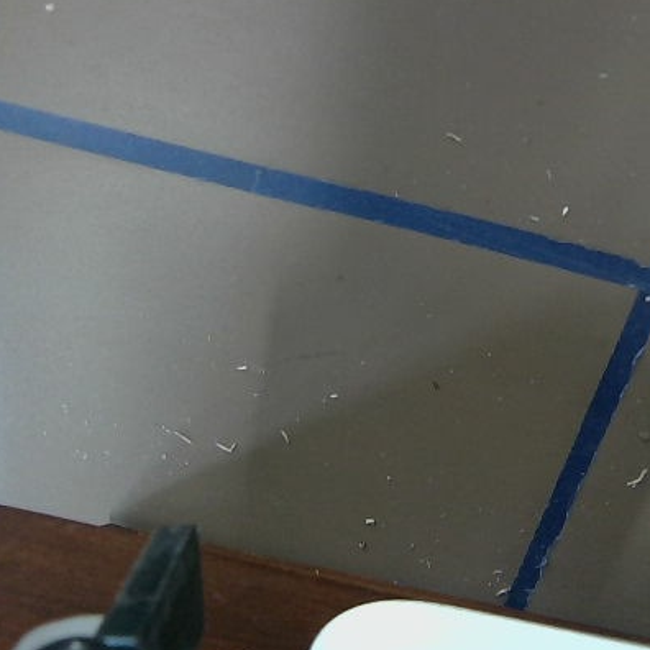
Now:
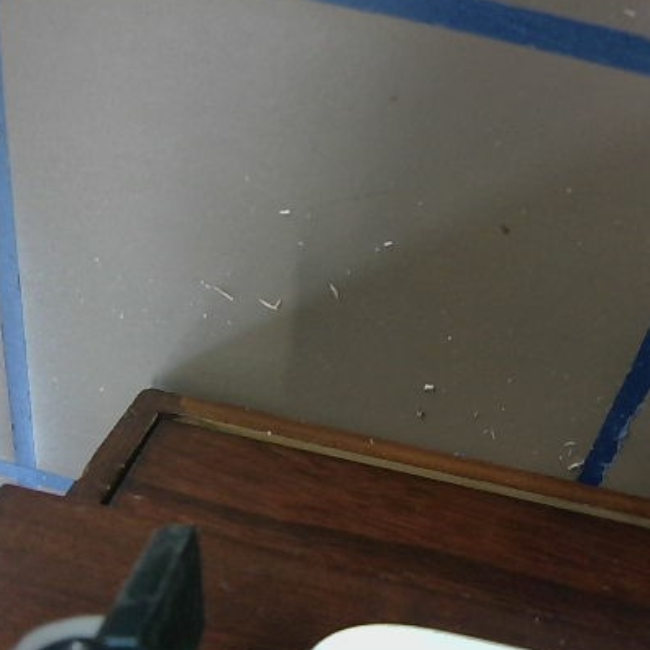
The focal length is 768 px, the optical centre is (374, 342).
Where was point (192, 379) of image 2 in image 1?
[149, 515]
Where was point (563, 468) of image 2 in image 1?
[492, 594]
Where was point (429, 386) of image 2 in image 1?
[370, 520]
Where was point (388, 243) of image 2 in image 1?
[334, 396]
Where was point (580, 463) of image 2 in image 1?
[507, 589]
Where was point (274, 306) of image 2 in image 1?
[230, 449]
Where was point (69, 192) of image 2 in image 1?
[43, 347]
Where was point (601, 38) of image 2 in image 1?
[512, 236]
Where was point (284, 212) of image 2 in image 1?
[242, 368]
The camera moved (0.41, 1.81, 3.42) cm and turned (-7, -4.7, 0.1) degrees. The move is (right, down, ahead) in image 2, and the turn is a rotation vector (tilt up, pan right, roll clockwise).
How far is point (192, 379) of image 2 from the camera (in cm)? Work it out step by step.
In image 1: (149, 515)
Lens distortion: small
Corrected for the turn = (149, 515) rotated by (7, 4.7, -0.1) degrees = (220, 416)
Disparity in y = 416 - 379 = 37 px
Pixels from centre = 416 - 342 = 74 px
Depth = (focal length * move down - pixels from centre * move ahead) / disparity = (768 * 1.81 - 74 * 3.42) / 37 = (1390.08 - 253.08) / 37 = 1137 / 37 = 30.7 cm
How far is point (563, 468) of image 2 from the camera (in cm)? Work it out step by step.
In image 1: (492, 594)
Lens distortion: small
Corrected for the turn = (492, 594) rotated by (7, 4.7, -0.1) degrees = (553, 496)
Disparity in y = 496 - 468 = 28 px
Pixels from centre = 496 - 342 = 154 px
Depth = (focal length * move down - pixels from centre * move ahead) / disparity = (768 * 1.81 - 154 * 3.42) / 28 = (1390.08 - 526.68) / 28 = 863.4 / 28 = 30.8 cm
